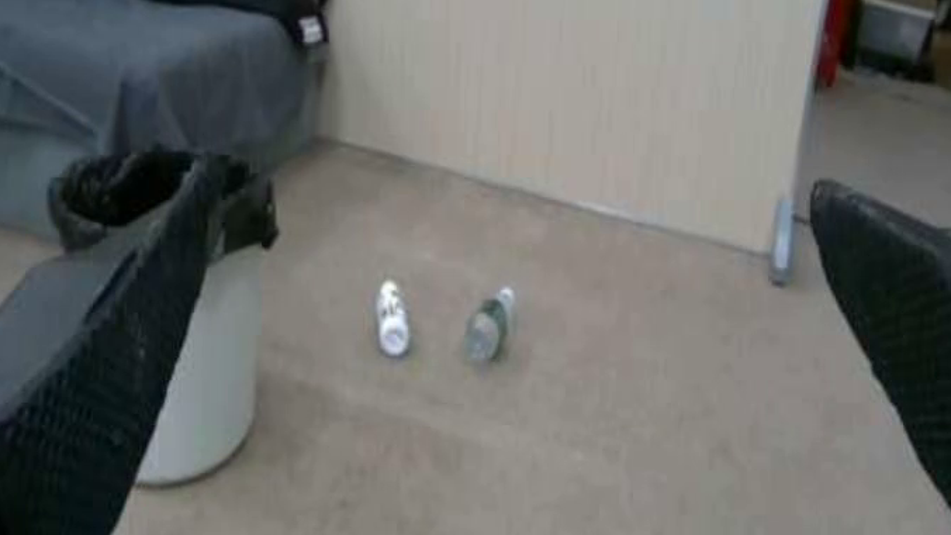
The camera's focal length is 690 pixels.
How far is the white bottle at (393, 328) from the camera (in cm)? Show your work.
Actual span ≈ 12.2 cm
Endpoints: (389, 280), (396, 356)
Span in pixels = √((396 - 389)² + (356 - 280)²) = 76 px
Depth = focal length × actual span / span in pixels = 690 × 12.2 / 76 = 110.8 cm
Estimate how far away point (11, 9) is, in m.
1.360
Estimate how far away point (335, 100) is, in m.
1.931
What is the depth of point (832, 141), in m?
2.569
